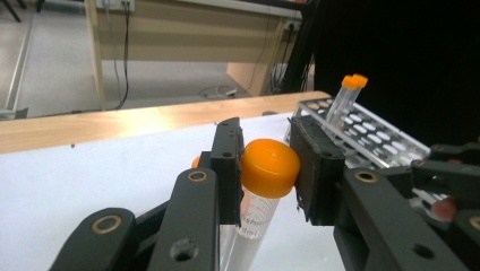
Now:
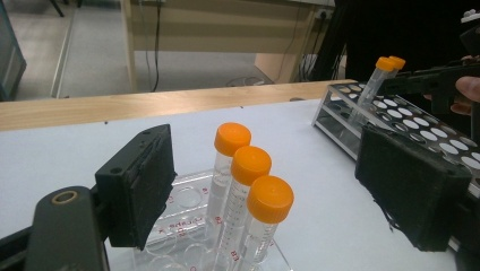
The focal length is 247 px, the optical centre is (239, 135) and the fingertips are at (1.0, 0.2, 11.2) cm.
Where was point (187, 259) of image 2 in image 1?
out of view
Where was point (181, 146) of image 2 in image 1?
[155, 168]
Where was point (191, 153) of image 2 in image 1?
[166, 175]
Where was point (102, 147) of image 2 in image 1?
[69, 174]
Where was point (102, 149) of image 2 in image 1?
[69, 176]
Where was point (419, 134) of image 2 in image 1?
[382, 149]
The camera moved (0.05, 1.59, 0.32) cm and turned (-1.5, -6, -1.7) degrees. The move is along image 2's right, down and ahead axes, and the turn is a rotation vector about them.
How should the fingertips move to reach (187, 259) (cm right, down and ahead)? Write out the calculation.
In image 1: out of view, so can't triangulate
Estimated depth ~ 19.2 cm
Right of the camera = (x - centre x) * depth / focal length = (187 - 239) * 19.2 / 247 = -4.0 cm
Down from the camera = (y - centre y) * depth / focal length = (259 - 135) * 19.2 / 247 = 9.6 cm
From the fingertips = (right, down, depth) - fingertips = (-4.0, 9.6, 19.2) - (1.0, 0.2, 11.2) = (-5.0, 9.4, 8.0) cm
Between the fingers? no
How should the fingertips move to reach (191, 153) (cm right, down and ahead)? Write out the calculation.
In image 1: (166, 175)
Lens distortion: small
Without the rotation = (166, 175) rotated by (1.5, 6, 1.7) degrees = (193, 166)
Shift in y = 166 - 153 = 13 px
Pixels from centre = 166 - 135 = 31 px
Depth = (focal length * move down - pixels from centre * move ahead) / shift = (247 * 1.59 - 31 * 0.32) / 13 = (392.73 - 9.92) / 13 = 382.81 / 13 = 29.4 cm
Right of the camera = (x - centre x) * depth / focal length = (191 - 239) * 29.4 / 247 = -5.7 cm
Down from the camera = (y - centre y) * depth / focal length = (153 - 135) * 29.4 / 247 = 2.1 cm
From the fingertips = (right, down, depth) - fingertips = (-5.7, 2.1, 29.4) - (1.0, 0.2, 11.2) = (-6.7, 1.9, 18.2) cm
Between the fingers? no
